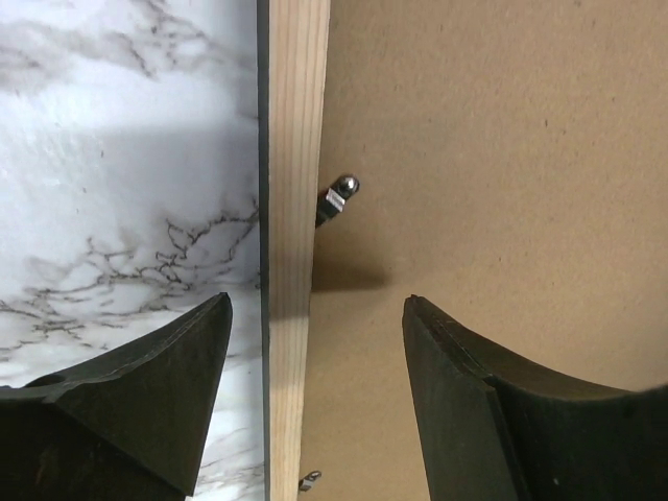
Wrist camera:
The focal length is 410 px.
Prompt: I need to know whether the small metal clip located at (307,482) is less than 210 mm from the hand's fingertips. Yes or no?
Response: Yes.

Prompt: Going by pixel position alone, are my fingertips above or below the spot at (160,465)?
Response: Above.

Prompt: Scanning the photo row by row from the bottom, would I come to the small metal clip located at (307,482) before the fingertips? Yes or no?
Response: Yes.

